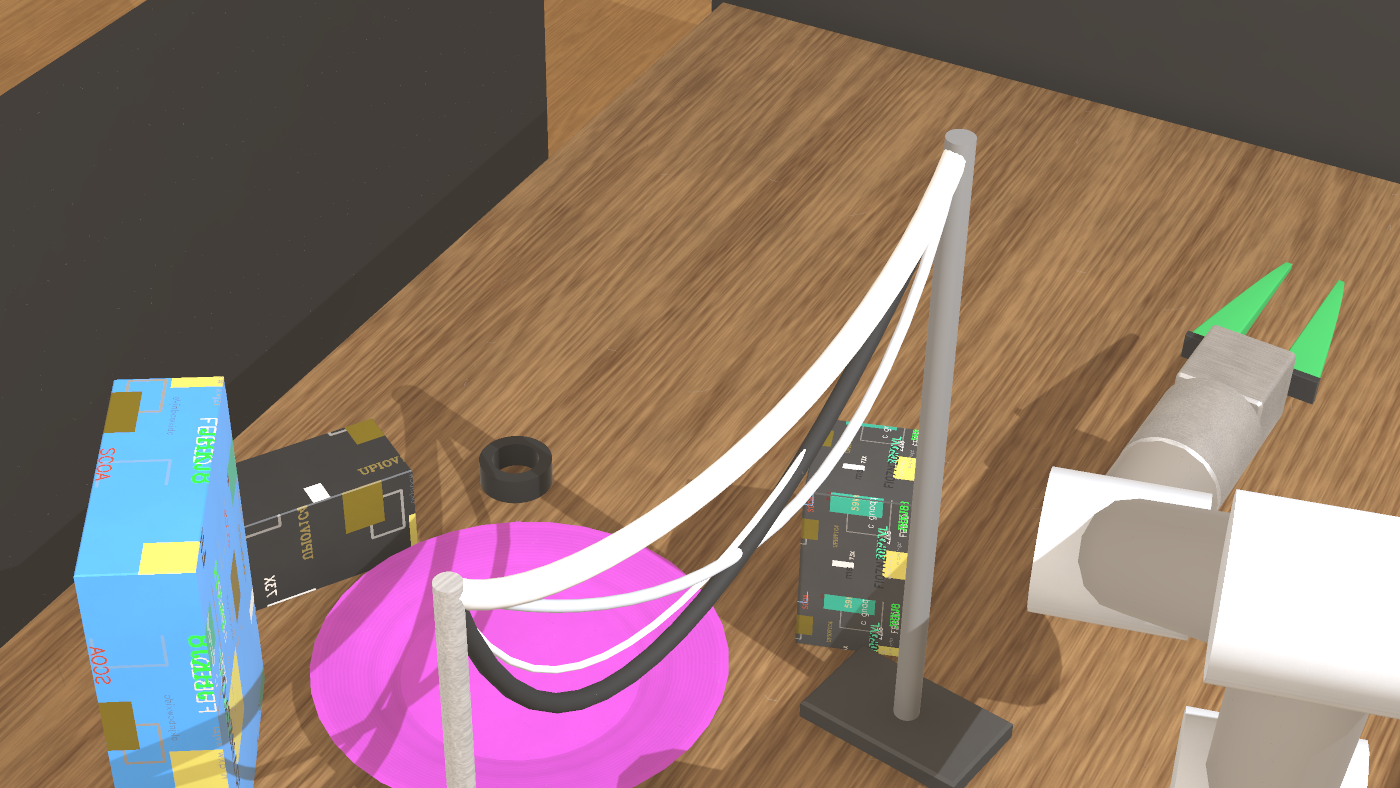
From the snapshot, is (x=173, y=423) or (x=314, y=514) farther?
(x=314, y=514)

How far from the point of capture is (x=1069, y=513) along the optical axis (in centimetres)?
133.1

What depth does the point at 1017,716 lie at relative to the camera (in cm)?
147.0

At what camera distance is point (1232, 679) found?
3.300 ft

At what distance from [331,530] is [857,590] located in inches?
13.43

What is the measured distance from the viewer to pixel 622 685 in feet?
3.702

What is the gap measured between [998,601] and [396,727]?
15.79 inches

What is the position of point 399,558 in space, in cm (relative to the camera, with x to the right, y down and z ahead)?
(-19.7, 10.8, 155.3)

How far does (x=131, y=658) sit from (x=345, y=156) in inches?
35.91

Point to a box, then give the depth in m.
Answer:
(324,511), 1.518 m

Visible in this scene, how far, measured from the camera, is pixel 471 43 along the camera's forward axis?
2224 mm

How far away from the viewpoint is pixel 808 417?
67.12 inches

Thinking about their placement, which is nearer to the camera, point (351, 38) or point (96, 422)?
point (96, 422)

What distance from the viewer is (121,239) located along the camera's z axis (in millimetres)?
1834

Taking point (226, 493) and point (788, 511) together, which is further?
point (226, 493)

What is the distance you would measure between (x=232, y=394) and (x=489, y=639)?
0.612m

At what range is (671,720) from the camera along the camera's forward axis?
4.742 feet

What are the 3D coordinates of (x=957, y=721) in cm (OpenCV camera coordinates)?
(15.7, 19.9, 144.5)
